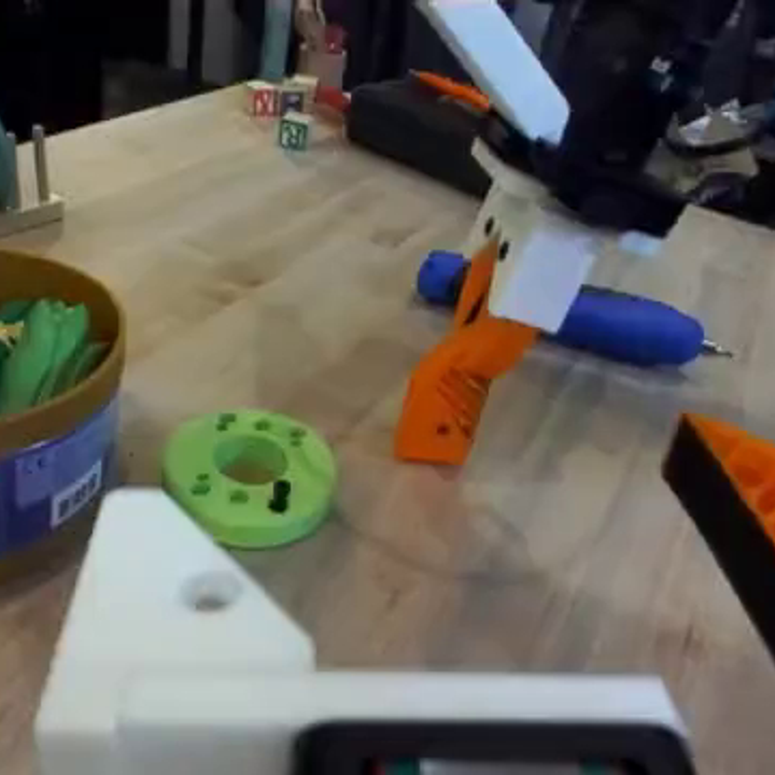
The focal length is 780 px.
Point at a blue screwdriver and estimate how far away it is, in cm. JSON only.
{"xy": [621, 326], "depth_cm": 55.1}
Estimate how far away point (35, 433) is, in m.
0.289
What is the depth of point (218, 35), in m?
2.841
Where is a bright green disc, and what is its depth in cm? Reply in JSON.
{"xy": [246, 455], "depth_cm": 42.0}
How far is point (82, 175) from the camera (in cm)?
70.4
